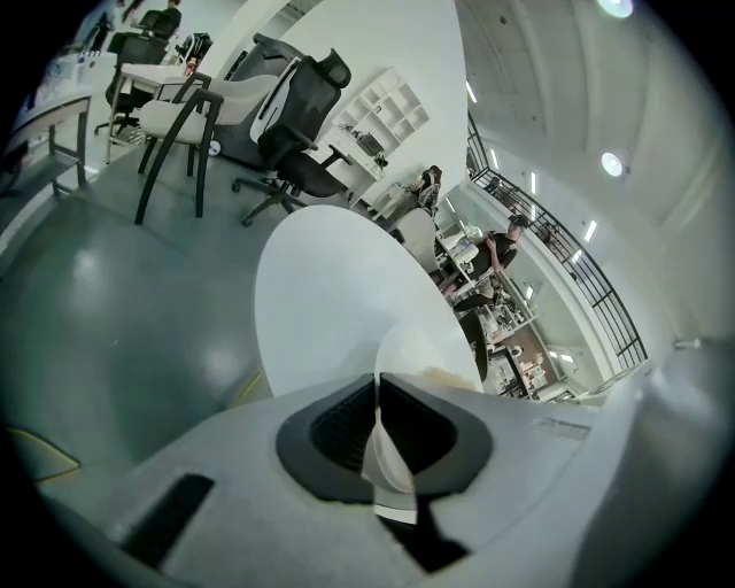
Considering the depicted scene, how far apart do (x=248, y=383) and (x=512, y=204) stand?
5.784 m

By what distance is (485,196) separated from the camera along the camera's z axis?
3789 millimetres

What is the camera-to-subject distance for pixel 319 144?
1.581m

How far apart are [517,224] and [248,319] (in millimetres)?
2259

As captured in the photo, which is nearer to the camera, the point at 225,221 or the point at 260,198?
the point at 225,221

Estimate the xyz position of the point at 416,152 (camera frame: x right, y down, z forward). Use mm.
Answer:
(654, -2134, 2195)

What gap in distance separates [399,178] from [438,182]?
629mm

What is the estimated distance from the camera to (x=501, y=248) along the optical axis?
1554mm

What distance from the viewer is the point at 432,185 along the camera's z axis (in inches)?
93.67

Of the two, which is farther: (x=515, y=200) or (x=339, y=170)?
(x=515, y=200)

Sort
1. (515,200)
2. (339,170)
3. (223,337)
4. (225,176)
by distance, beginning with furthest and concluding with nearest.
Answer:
1. (515,200)
2. (339,170)
3. (225,176)
4. (223,337)

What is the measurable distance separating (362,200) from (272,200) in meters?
2.007

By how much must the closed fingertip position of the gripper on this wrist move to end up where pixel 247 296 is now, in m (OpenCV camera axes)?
(-0.606, -0.034, 0.621)

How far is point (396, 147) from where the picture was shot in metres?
2.032

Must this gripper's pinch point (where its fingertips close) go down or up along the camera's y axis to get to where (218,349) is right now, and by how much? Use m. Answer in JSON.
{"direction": "down", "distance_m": 0.171}

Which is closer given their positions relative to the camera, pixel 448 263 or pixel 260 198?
pixel 260 198

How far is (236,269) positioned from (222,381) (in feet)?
1.721

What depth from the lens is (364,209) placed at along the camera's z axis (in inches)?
108.35

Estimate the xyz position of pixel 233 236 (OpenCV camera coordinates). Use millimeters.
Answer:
(-766, -313, 790)

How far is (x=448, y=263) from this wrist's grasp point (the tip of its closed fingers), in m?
1.774

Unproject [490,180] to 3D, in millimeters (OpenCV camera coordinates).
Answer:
(3276, -3119, 3836)

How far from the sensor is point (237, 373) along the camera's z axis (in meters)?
0.555

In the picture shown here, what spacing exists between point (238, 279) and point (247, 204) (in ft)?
1.943

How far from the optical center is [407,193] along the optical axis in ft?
8.505

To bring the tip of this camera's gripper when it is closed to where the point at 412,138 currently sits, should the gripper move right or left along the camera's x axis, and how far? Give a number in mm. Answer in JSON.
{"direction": "right", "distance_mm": 560}

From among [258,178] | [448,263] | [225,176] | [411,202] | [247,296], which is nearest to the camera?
[247,296]

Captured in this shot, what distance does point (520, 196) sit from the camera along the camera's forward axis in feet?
11.273
